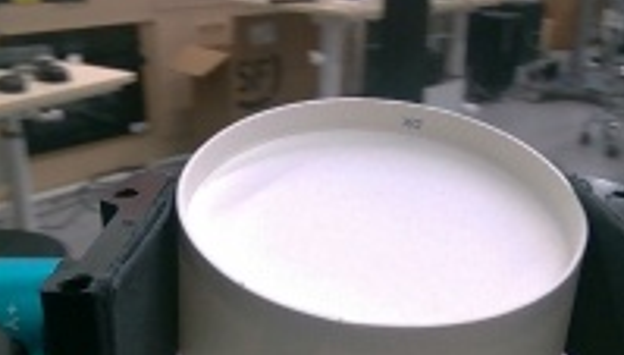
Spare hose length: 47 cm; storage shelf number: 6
Where along the depth axis is the spot at pixel (540,83), counting from the camera? Use a full sentence. The spot at pixel (540,83) sits 4.6 meters from the camera.
I want to know how far the spot at pixel (10,92) is from the camera. Use a full sentence. The spot at pixel (10,92) appears at a camera distance of 1.5 meters.
is the spot at pixel (540,76) behind the cup at (380,325) depth-wise
Reply YES or NO. YES.
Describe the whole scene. A large white round container sits between two dark gripper jaws in the foreground. Behind it is a blurry room with tables, a cardboard box and a grey floor. A teal part shows at the lower left edge.
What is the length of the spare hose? The spare hose is 47 cm long.
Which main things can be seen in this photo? White round container, dark gripper jaws, tables, cardboard box
please estimate depth for the spot at pixel (500,95)
Use a full sentence. The spot at pixel (500,95) is at a depth of 4.4 meters.
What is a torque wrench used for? A torque wrench is used to tighten bolts or nuts to a set torque.
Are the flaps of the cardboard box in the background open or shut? At least one flap is open
